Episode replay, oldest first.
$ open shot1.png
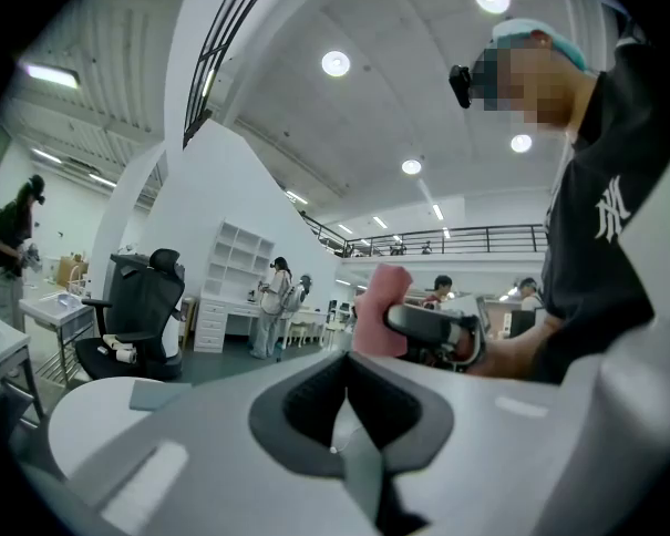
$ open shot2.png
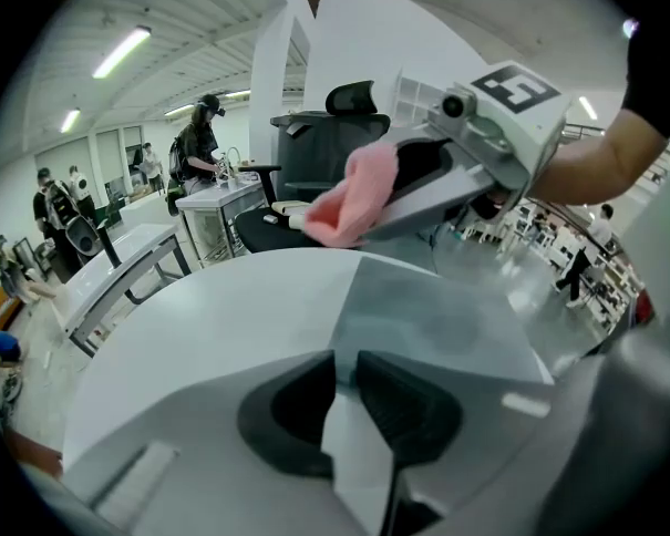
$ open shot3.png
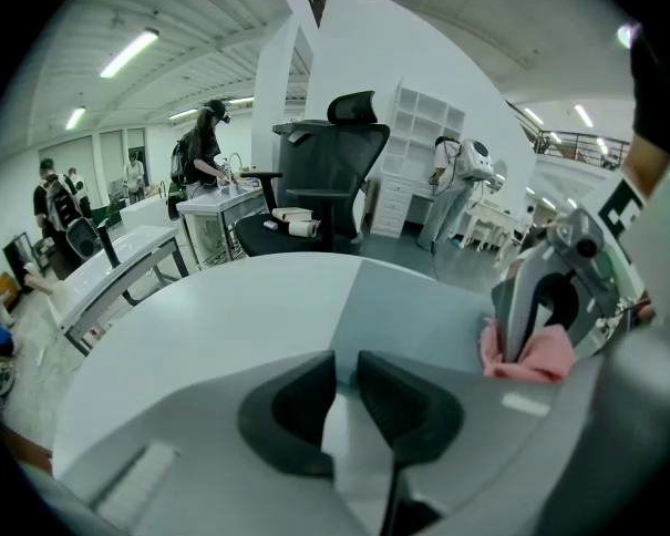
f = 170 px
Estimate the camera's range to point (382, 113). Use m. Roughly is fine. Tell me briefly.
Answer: Point (382, 113) appears at a camera distance of 1.8 m.
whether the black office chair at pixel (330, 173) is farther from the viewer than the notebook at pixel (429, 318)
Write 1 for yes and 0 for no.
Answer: 1
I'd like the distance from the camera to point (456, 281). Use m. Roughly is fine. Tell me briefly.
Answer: From the viewpoint of this photo, point (456, 281) is 1.7 m away.
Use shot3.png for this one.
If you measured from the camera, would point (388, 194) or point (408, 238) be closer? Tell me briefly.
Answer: Of point (388, 194) and point (408, 238), the lower depth value goes to point (388, 194).
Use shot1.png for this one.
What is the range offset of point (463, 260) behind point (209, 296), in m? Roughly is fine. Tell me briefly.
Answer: The difference in camera distance, point (463, 260) minus point (209, 296), is 1.9 m.
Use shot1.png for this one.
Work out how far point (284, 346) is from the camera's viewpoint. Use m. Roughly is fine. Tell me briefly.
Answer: In camera coordinates, point (284, 346) has a depth of 3.3 m.
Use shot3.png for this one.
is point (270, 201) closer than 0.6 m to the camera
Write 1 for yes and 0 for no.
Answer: 0
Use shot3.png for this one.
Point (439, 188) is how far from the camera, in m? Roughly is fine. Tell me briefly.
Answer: Point (439, 188) has a depth from the camera of 1.8 m.
